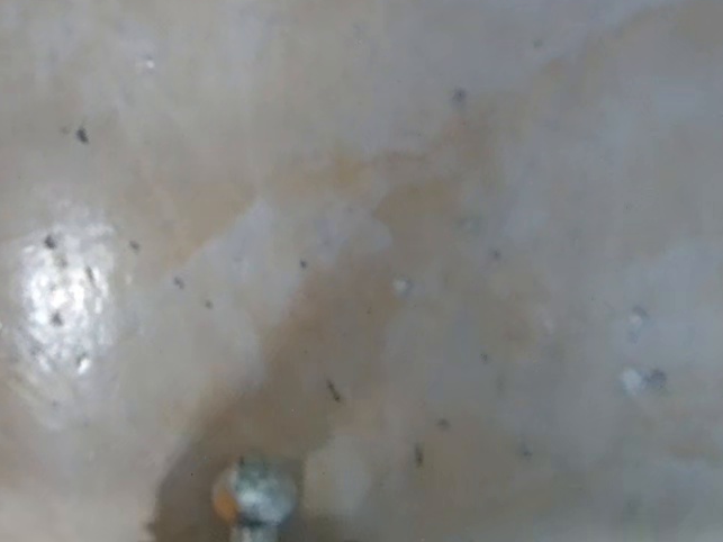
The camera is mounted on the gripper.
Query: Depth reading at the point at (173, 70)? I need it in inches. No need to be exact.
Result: Approximately 3 inches.
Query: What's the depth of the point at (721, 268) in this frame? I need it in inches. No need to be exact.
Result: Somewhere near 4 inches.
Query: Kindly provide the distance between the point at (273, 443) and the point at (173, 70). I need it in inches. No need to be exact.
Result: It comes to 2 inches.
